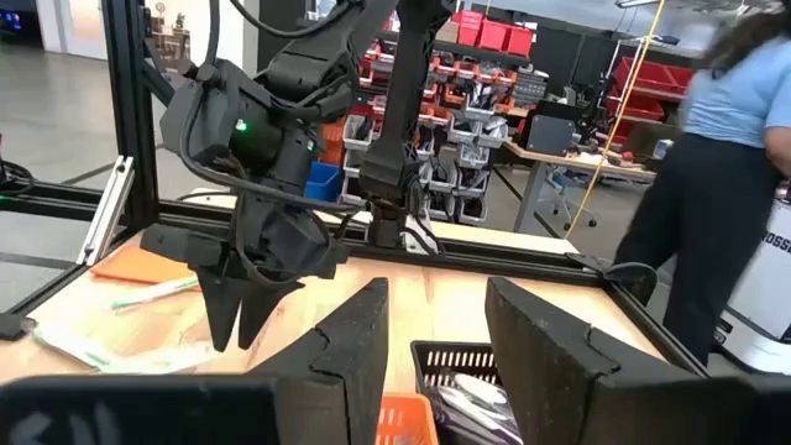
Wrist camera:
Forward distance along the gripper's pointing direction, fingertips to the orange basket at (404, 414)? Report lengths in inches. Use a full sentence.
Measured along the approach axis, the fingertips are short of the orange basket at (404, 414) by 5.5 inches.

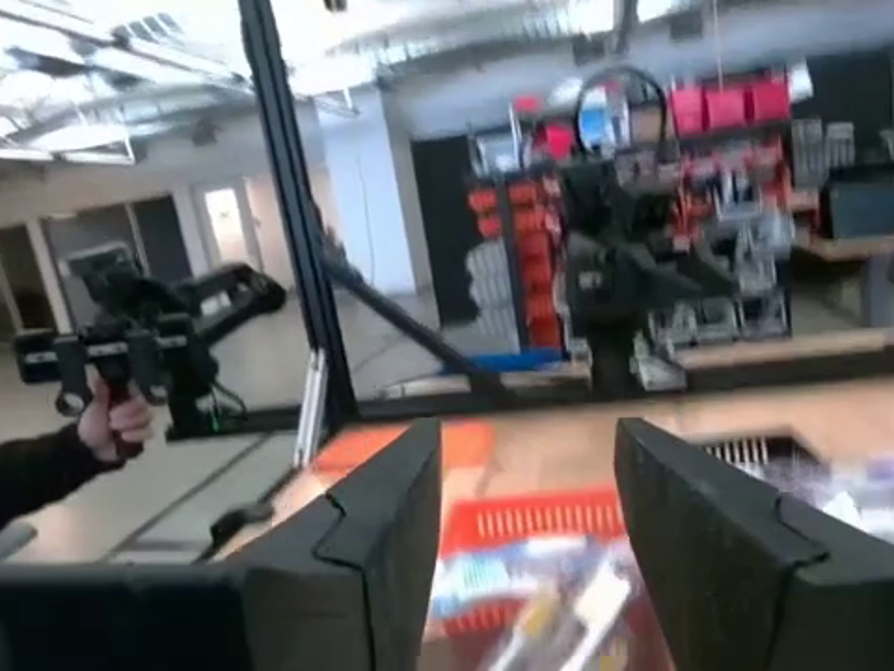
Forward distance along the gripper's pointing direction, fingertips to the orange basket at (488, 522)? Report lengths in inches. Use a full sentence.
Measured along the approach axis, the fingertips are short of the orange basket at (488, 522) by 10.4 inches.

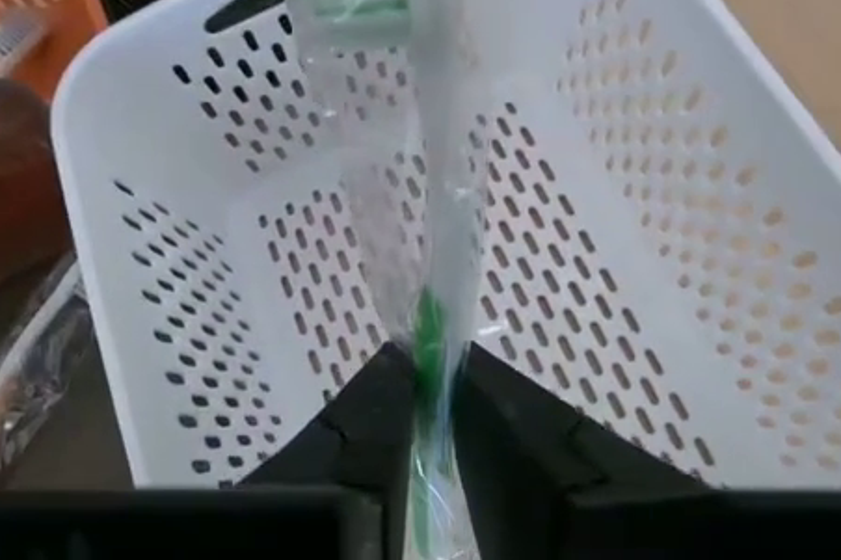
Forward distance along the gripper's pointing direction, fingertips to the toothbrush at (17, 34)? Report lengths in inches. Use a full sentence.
Measured along the approach axis, the fingertips are short of the toothbrush at (17, 34) by 6.7 inches.

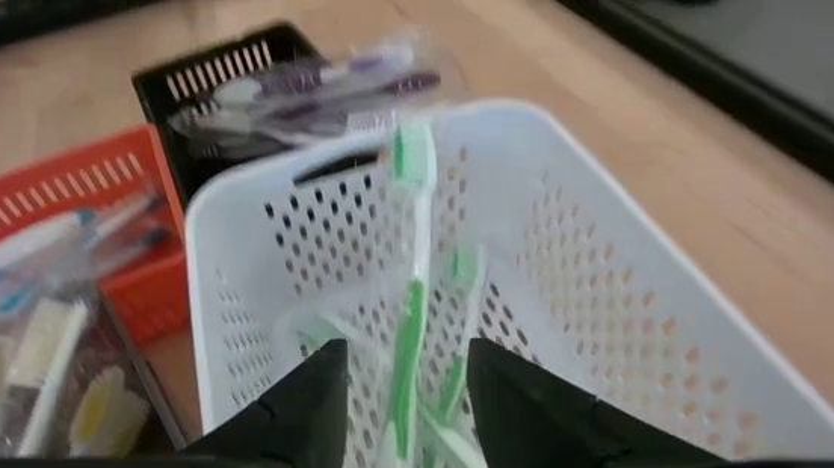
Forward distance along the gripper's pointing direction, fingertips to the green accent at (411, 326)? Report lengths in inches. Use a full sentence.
Measured along the approach axis, the fingertips are short of the green accent at (411, 326) by 2.3 inches.

